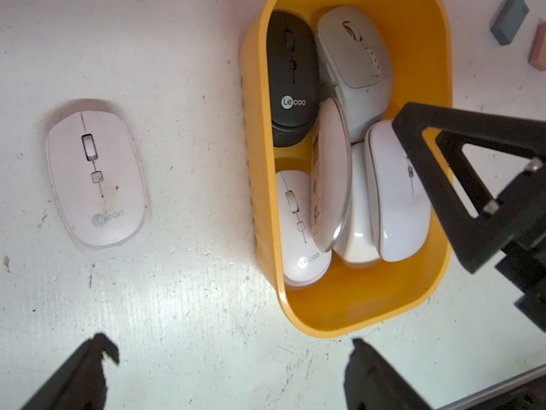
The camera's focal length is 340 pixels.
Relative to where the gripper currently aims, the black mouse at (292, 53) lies 53 millimeters to the right and 43 millimeters up.
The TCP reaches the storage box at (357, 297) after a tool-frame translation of 112 millimeters to the right, 132 millimeters down and 148 millimeters forward.
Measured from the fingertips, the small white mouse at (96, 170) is 163 millimeters away.
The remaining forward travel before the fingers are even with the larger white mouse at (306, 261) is 152 millimeters.
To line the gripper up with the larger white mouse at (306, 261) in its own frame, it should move 66 millimeters to the right and 99 millimeters down.
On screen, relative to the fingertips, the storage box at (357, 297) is higher.
